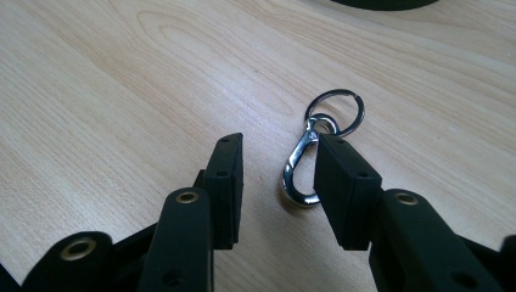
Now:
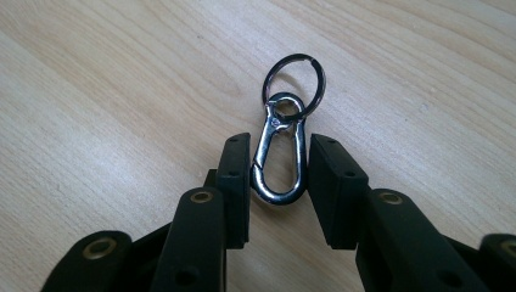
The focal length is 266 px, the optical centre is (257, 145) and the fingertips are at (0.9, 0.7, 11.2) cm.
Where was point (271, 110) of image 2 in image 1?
[311, 126]
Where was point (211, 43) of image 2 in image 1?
[266, 76]
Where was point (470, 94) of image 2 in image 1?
[488, 118]
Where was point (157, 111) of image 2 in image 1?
[220, 125]
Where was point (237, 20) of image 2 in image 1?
[287, 61]
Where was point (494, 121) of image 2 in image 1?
[514, 140]
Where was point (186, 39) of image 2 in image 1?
[246, 73]
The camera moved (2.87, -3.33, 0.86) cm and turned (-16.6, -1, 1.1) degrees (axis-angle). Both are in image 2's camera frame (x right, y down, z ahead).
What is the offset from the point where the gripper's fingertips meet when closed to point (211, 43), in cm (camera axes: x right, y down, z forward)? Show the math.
Same point in image 1: (266, 76)
Lens distortion: small
With the camera's turn undone = (266, 76) rotated by (16.6, 1, -1.1) degrees = (270, -16)
Parallax in x = 270 − 211 = 59 px
Pixels from centre = 270 − 257 = 13 px
Depth = (focal length × move right − pixels from centre × move ahead) / parallax = (266 × 2.87 − 13 × 0.86) / 59 = (763.42 − 11.18) / 59 = 752.24 / 59 = 12.7 cm
Right of the camera = (x − centre x) × depth / focal length = (211 − 257) × 12.7 / 266 = -2.2 cm
Down from the camera = (y − centre y) × depth / focal length = (43 − 145) × 12.7 / 266 = -4.9 cm
Offset = (right, down, depth) − fingertips = (-2.2, -4.9, 12.7) − (0.9, 0.7, 11.2) = (-3.1, -5.6, 1.5) cm
Between the fingers? no
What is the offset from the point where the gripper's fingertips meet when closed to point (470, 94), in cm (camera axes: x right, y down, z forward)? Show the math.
Same point in image 1: (488, 118)
Lens distortion: small
With the camera's turn undone = (488, 118) rotated by (16.6, 1, -1.1) degrees = (514, 29)
Parallax in y = 29 − 94 = -65 px
Pixels from centre = 29 − 145 = -116 px
Depth = (focal length × move down − pixels from centre × move ahead) / parallax = (266 × (-3.33) − (-116) × 0.86) / (-65) = (-885.78 − (-99.76)) / (-65) = -786.02 / (-65) = 12.1 cm
Right of the camera = (x − centre x) × depth / focal length = (470 − 257) × 12.1 / 266 = 9.7 cm
Down from the camera = (y − centre y) × depth / focal length = (94 − 145) × 12.1 / 266 = -2.3 cm
Offset = (right, down, depth) − fingertips = (9.7, -2.3, 12.1) − (0.9, 0.7, 11.2) = (8.8, -3.0, 0.9) cm
Between the fingers? no
